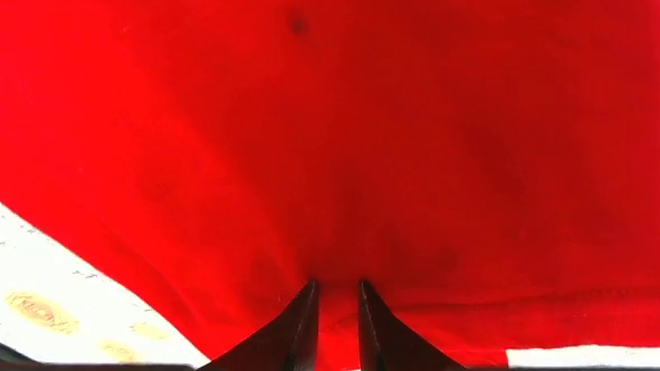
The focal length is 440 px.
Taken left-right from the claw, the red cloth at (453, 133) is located 0.030m right.
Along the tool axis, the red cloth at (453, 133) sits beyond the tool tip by 0.008m.
